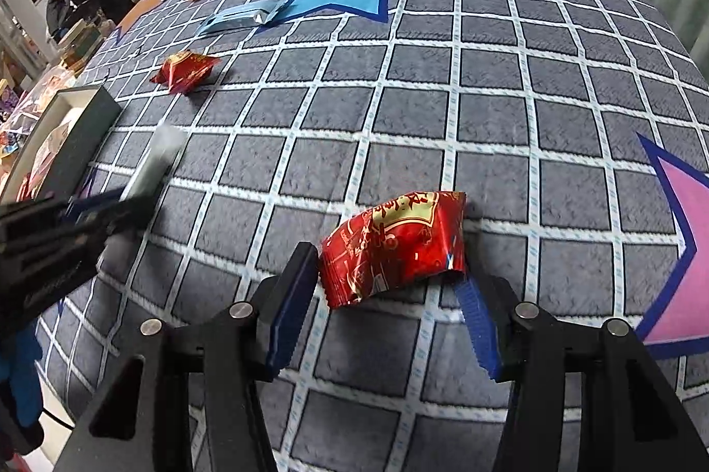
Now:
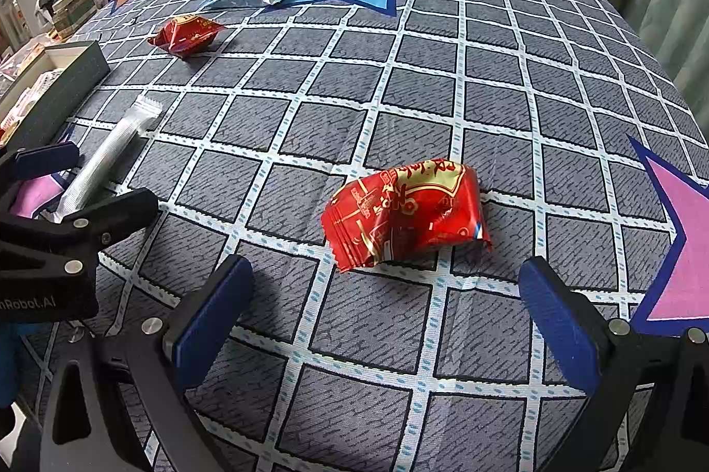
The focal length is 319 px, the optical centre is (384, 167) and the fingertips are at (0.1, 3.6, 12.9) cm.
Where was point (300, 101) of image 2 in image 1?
[295, 137]
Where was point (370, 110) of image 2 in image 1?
[361, 141]
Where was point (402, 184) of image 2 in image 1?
[379, 223]
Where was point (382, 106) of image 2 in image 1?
[373, 136]
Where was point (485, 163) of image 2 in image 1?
[477, 188]
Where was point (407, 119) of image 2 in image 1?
[398, 147]
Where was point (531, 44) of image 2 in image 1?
[532, 36]
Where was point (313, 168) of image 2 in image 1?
[311, 208]
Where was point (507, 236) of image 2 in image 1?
[497, 266]
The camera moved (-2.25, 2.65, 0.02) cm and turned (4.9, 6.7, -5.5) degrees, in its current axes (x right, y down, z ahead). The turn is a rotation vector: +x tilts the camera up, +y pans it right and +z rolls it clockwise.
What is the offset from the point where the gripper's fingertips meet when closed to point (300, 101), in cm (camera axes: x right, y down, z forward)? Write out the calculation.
In image 1: (295, 137)
Lens distortion: small
Without the rotation = (295, 137) rotated by (-4.9, -6.7, 5.5) degrees = (256, 153)
Shift in y = 153 − 101 = 52 px
Pixels from centre = 153 − 167 = -14 px
Depth = (focal length × move down − pixels from centre × move ahead) ÷ shift = (319 × 2.65 − (-14) × 0.02) ÷ 52 = (845.35 − (-0.28)) ÷ 52 = 845.63 ÷ 52 = 16.3 cm
Right of the camera ≈ -4.5 cm
Down from the camera ≈ -3.5 cm
Offset = (right, down, depth) − fingertips = (-4.5, -3.5, 16.3) − (0.1, 3.6, 12.9) = (-4.6, -7.1, 3.4) cm
Between the fingers? no
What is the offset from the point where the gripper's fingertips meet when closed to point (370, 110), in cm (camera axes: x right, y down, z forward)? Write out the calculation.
In image 1: (361, 141)
Lens distortion: small
Without the rotation = (361, 141) rotated by (-4.9, -6.7, 5.5) degrees = (325, 164)
Shift in y = 164 − 110 = 54 px
Pixels from centre = 164 − 167 = -3 px
Depth = (focal length × move down − pixels from centre × move ahead) ÷ shift = (319 × 2.65 − (-3) × 0.02) ÷ 54 = (845.35 − (-0.06)) ÷ 54 = 845.41 ÷ 54 = 15.7 cm
Right of the camera = (x − centre x) × depth ÷ focal length = (370 − 384) × 15.7 ÷ 319 = -0.7 cm
Down from the camera = (y − centre y) × depth ÷ focal length = (110 − 167) × 15.7 ÷ 319 = -2.8 cm
Offset = (right, down, depth) − fingertips = (-0.7, -2.8, 15.7) − (0.1, 3.6, 12.9) = (-0.8, -6.4, 2.8) cm
Between the fingers? no
